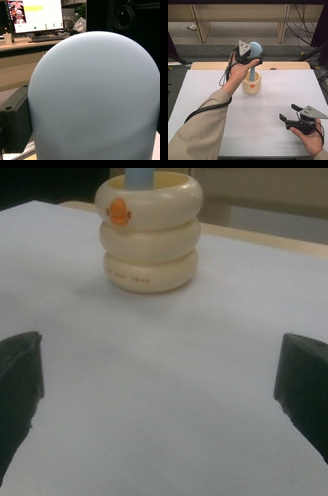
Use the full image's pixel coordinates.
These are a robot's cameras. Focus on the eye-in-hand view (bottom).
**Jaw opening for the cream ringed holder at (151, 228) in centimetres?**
9.6

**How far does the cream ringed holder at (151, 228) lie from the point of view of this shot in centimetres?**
27.4

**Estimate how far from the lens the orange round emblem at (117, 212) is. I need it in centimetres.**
26.5

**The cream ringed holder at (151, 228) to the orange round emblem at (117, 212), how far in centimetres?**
3.3

